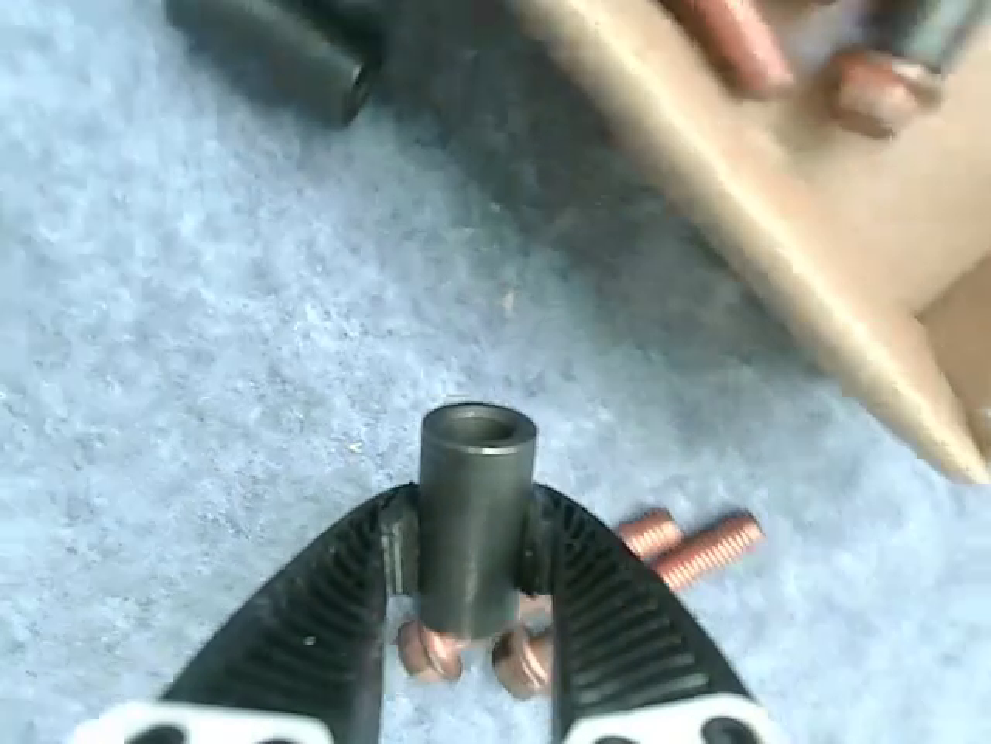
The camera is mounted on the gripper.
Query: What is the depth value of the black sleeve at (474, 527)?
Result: 109 mm
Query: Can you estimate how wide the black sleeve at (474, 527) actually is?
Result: 18 mm
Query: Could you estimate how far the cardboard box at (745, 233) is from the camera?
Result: 93 mm
